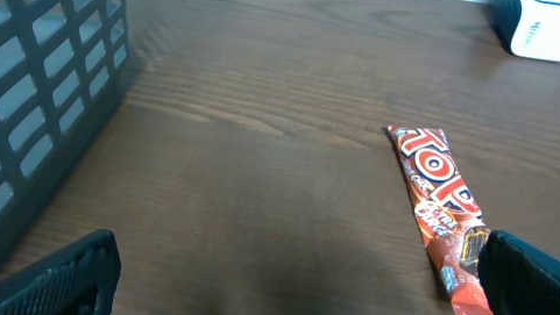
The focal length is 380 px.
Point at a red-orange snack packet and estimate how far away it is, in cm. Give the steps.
Pixel: (454, 231)
Edges: (421, 232), (480, 212)
Span in pixels = sqrt((480 - 421)**2 + (232 - 212)**2) = 62 px
Physical span ~ 4.1 cm
Distance = focal length * physical span / span in pixels = 380 * 4.1 / 62 = 25.1 cm
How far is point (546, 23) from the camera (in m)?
0.435
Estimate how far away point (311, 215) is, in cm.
26.7
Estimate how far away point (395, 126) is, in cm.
34.7
